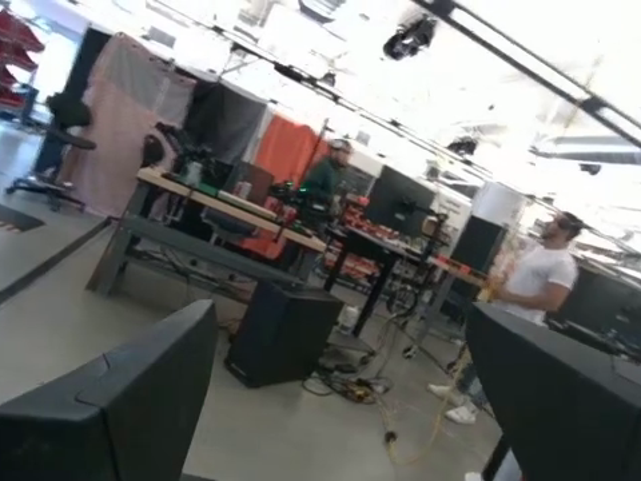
closer one? the point at 516,219 / the point at 282,273
Answer in a sentence.
Answer: In the comparison between the point at 516,219 and the point at 282,273, the closer to the camera is the point at 282,273.
Is the point at 58,269 more distant from the camera than 2 meters? (Y/N)
Answer: Y
Need the camera-distance difference: the point at 16,273 minus the point at 271,449. (in m) Answer in a sentence.
Answer: The range offset of the point at 16,273 beyond the point at 271,449 is 0.60 meters.
How far is the point at 351,67 from where the picture was taken in m? Answer in a sentence.
Answer: The point at 351,67 lies at roughly 4.91 meters from the camera.
Find the distance between the point at 208,283 and the camera. (in m) Answer in a sentence.
Answer: The estimated depth of the point at 208,283 from the camera is 3.25 meters.
